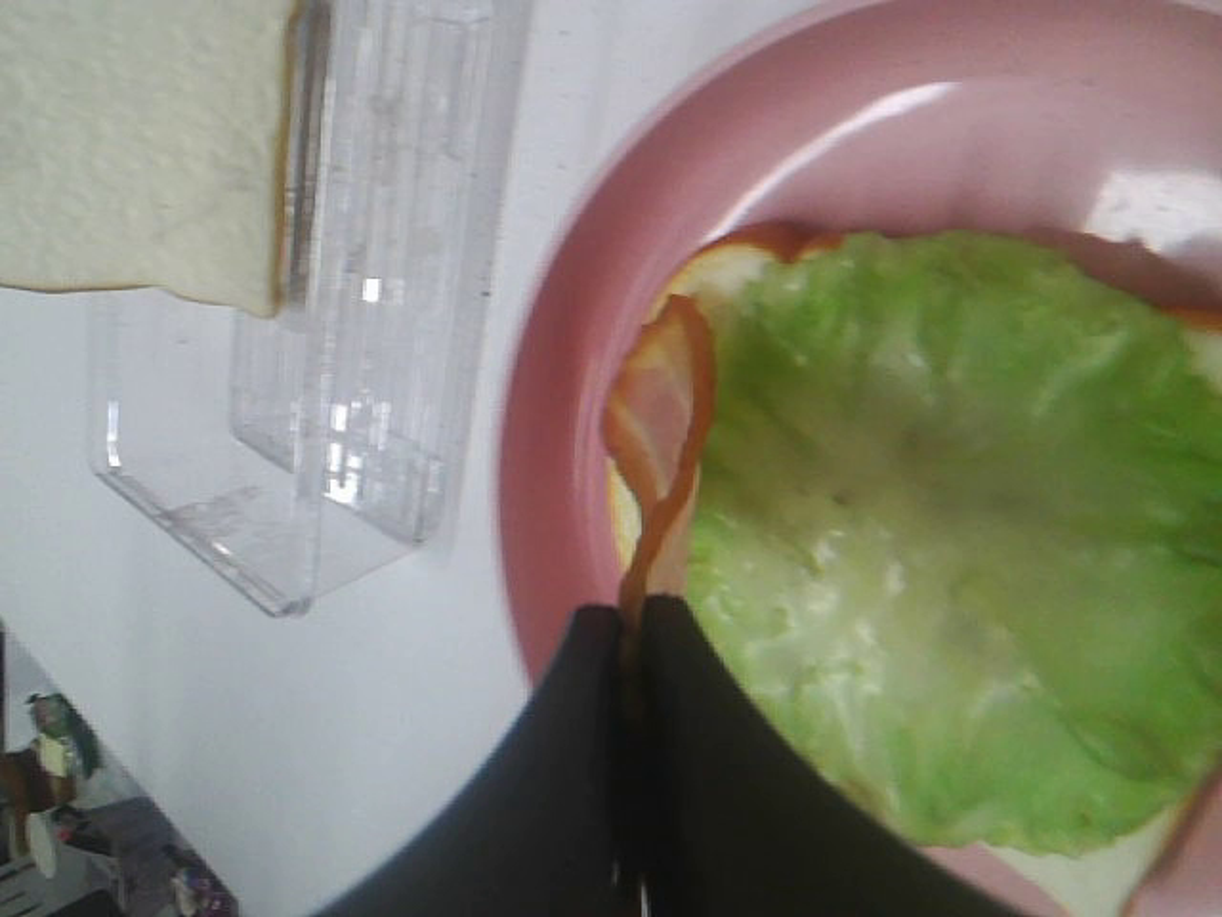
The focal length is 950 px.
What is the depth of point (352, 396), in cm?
32.4
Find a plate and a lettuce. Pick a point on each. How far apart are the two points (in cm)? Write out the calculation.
Plate: pixel (1058, 123), depth ≈ 17.2 cm
Lettuce: pixel (957, 568), depth ≈ 16.8 cm
Offset in the image plane ≈ 8.1 cm
Depth offset = 17.2 - 16.8 = 0.4 cm
Straight-line distance = √(offset in the image plane² + depth offset²) = √(8.1² + 0.4²) = 8.1 cm
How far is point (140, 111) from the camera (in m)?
0.29
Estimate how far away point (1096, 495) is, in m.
0.15
